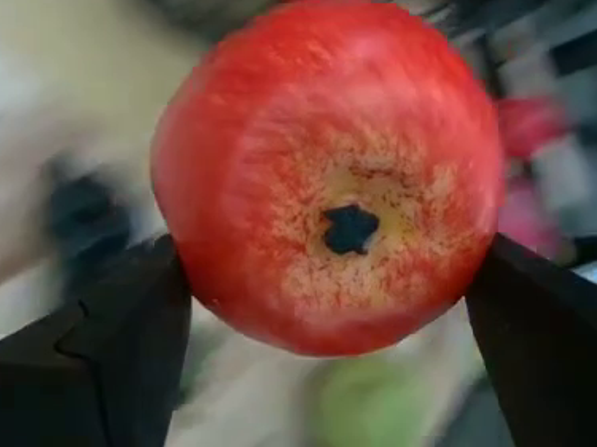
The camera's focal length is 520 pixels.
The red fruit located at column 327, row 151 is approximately 6.0 cm in width.
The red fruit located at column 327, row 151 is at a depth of 8.3 cm.
